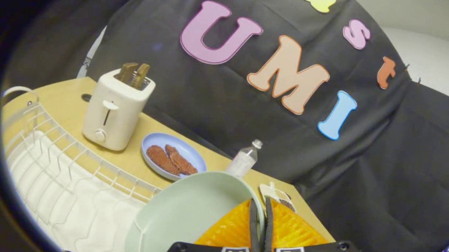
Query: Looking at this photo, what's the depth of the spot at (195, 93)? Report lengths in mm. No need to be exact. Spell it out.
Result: seven hundred sixty-eight millimetres
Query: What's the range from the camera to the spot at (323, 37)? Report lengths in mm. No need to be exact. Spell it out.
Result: seven hundred twenty-six millimetres
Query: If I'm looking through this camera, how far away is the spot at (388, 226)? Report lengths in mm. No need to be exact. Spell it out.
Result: five hundred two millimetres
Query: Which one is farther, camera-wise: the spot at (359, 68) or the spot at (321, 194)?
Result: the spot at (321, 194)
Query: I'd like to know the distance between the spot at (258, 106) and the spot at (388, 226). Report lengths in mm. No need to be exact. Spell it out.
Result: one thousand one hundred thirty-eight millimetres
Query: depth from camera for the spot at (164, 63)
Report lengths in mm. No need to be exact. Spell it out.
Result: seven hundred seventeen millimetres
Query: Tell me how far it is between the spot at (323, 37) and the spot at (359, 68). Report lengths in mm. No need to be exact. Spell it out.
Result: three hundred thirty-two millimetres
